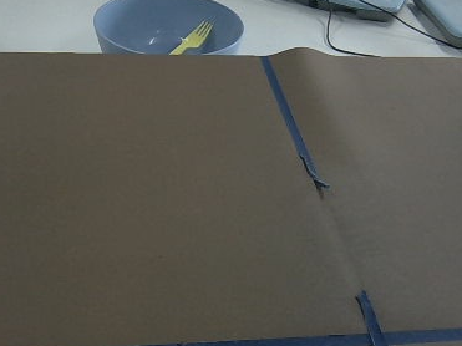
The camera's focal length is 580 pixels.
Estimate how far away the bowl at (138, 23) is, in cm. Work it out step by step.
Real size ≈ 19.7 cm
Edges: (94, 23), (242, 23)
Apparent size = 242 - 94 = 148 px
Depth = focal length · real size / apparent size = 580 · 19.7 / 148 = 77.2 cm
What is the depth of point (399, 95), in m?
0.646
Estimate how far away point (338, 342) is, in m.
0.389
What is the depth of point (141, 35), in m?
0.815
